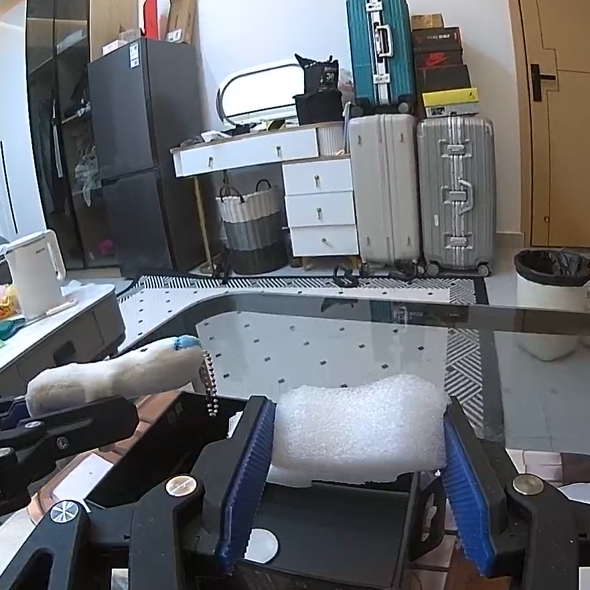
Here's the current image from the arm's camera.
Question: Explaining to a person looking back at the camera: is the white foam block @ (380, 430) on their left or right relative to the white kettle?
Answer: Left.

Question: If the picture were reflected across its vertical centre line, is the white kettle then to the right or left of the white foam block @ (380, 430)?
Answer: Right.

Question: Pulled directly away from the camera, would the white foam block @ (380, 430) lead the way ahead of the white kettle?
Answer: No.

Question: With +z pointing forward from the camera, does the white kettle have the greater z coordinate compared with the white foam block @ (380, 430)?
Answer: Yes.

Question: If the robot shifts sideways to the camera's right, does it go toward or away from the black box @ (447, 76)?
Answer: Toward.

